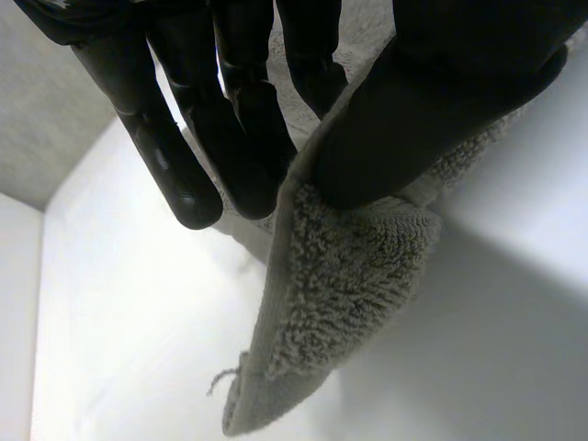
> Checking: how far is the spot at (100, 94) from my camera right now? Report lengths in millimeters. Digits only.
643
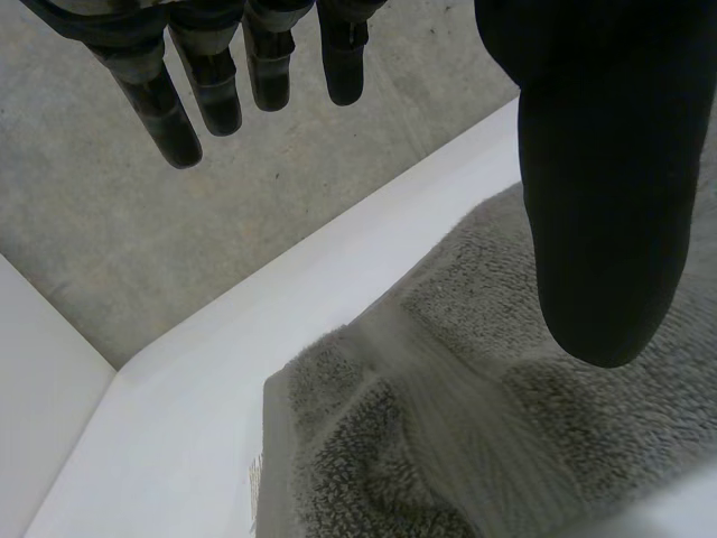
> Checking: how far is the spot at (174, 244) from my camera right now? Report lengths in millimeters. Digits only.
629
